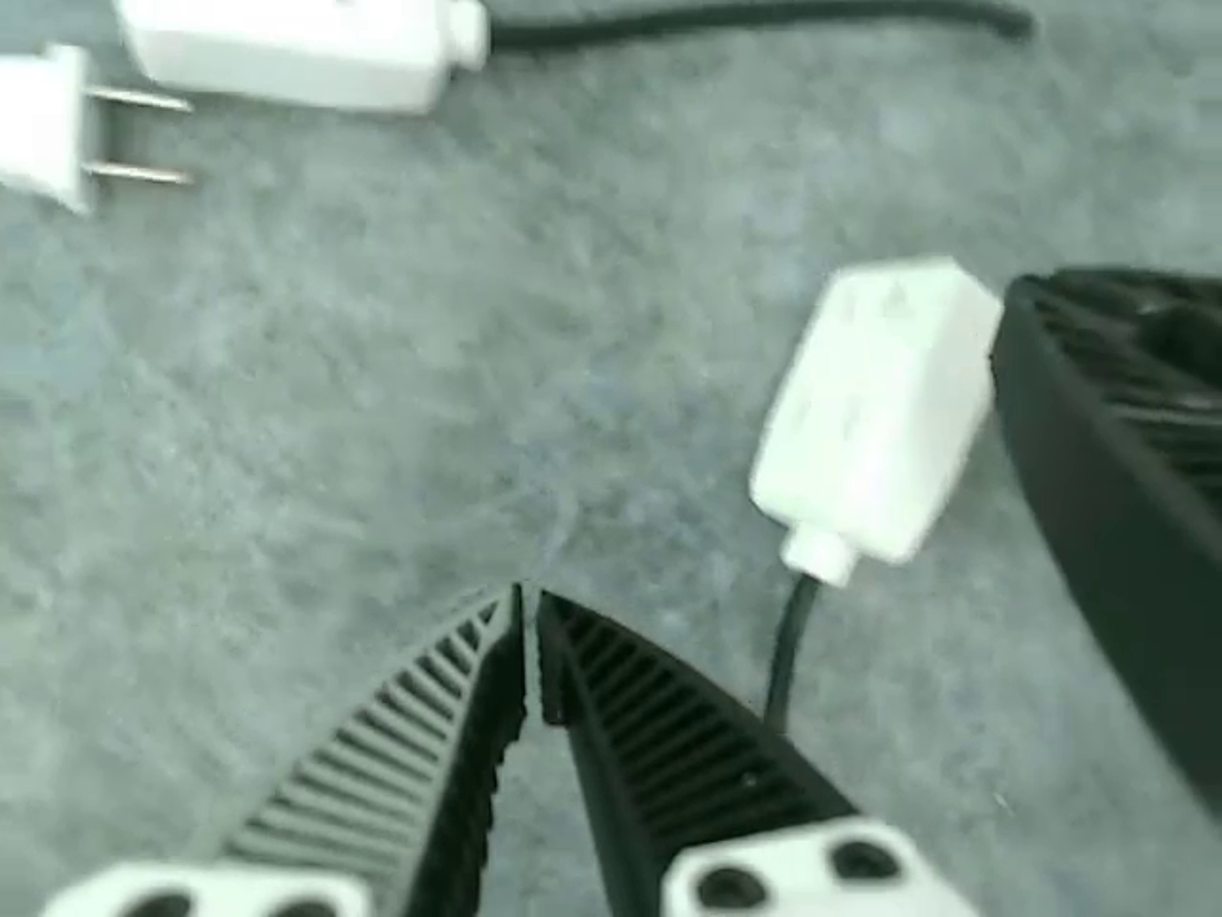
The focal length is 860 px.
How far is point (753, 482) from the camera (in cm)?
16.7
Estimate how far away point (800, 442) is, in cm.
16.1
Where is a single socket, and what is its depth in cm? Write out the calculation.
Location: (879, 413)
Edges: (807, 571), (946, 259)
Apparent span = sqrt((946 - 807)^2 + (571 - 259)^2) = 342 px
Physical span ≈ 6.1 cm
Distance from the camera = focal length * physical span / apparent span = 860 * 6.1 / 342 = 15.3 cm
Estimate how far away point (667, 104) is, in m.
0.174
